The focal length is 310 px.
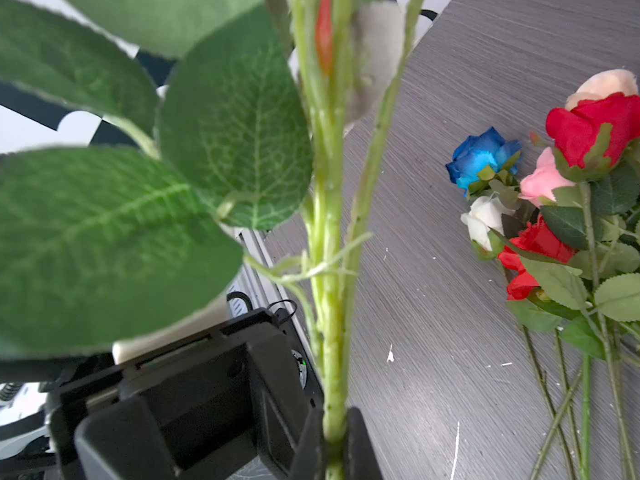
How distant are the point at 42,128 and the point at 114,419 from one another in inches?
18.49

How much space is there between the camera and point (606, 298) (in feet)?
0.70

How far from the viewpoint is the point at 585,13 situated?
34.4cm

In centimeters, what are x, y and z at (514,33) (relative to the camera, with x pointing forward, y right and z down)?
(39.3, 25.4, -25.1)

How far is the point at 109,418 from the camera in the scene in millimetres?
111

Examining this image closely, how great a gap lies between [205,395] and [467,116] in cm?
42.4

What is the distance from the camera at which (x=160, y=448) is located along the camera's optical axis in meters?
0.11

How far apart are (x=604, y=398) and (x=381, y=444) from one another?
22.5cm

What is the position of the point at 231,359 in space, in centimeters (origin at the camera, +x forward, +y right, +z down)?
(14.7, -4.2, 5.3)

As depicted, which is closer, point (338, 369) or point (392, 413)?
point (338, 369)

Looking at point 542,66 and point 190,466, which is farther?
point 542,66

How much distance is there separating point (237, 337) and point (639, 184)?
0.32m

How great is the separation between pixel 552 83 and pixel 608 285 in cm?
24.6

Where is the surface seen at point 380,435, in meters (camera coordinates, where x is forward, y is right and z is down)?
(0.359, 0.072, 0.220)

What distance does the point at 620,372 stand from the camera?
0.24m

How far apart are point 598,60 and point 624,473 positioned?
1.218ft

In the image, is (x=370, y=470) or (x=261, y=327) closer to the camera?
(x=370, y=470)

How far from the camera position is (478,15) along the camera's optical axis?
0.44 metres

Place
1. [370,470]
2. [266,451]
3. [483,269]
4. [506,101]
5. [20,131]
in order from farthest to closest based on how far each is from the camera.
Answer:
[20,131], [506,101], [483,269], [266,451], [370,470]

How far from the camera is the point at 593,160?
0.23 meters

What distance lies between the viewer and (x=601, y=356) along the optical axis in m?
0.23

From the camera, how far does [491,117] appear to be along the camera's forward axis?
0.38 metres

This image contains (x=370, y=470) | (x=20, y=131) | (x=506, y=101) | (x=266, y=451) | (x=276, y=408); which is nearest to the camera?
(x=370, y=470)
